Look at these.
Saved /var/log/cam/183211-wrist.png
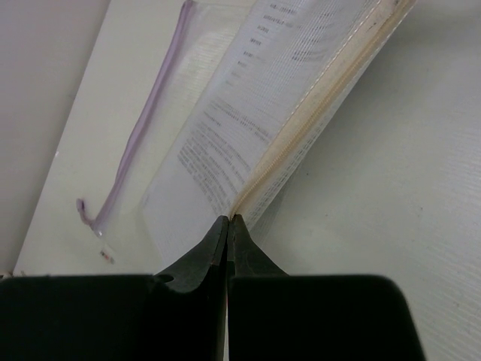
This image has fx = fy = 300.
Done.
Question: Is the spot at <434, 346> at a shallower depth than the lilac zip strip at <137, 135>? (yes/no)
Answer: Yes.

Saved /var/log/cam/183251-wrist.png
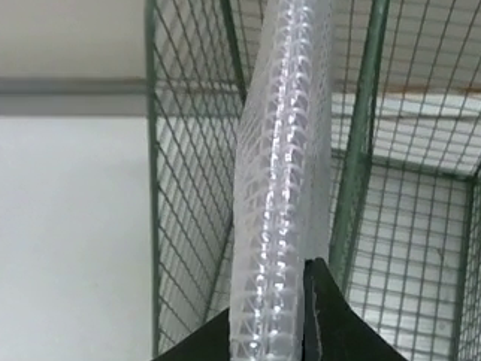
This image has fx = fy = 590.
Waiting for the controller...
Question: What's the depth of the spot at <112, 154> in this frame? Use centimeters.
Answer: ~48.5cm.

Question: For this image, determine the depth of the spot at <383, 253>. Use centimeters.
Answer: ~42.3cm.

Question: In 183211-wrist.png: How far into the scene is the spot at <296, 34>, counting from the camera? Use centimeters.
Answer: ~24.1cm.

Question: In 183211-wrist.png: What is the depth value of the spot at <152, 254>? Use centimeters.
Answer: ~33.3cm.

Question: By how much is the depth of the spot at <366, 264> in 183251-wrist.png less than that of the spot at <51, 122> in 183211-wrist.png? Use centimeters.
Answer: 10.4cm.

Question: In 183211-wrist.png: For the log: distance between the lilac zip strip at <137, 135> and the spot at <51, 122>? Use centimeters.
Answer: ~25.2cm.

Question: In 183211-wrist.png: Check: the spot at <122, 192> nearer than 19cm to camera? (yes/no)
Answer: No.

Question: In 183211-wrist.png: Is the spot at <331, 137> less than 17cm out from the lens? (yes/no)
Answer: No.

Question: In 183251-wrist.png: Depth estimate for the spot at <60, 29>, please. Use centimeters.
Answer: ~48.0cm.

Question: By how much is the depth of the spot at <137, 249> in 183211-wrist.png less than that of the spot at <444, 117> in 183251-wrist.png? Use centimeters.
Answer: 12.2cm.

